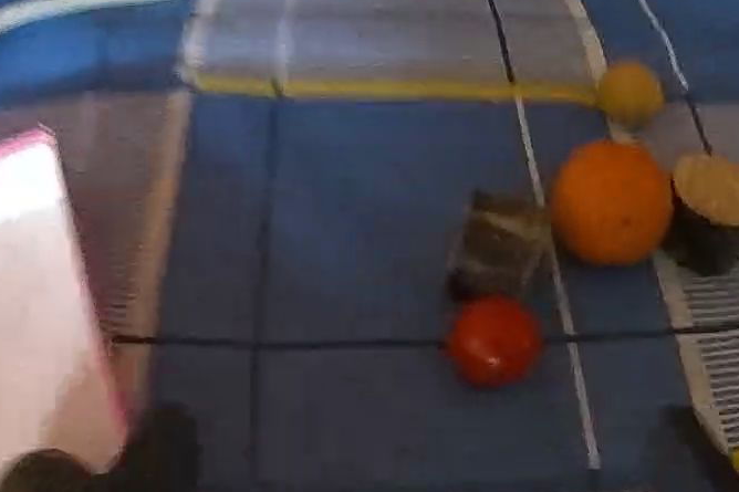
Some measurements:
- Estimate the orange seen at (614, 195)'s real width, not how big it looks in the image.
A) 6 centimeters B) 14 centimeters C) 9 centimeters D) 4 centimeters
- D
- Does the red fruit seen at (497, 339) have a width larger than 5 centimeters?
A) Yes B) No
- B
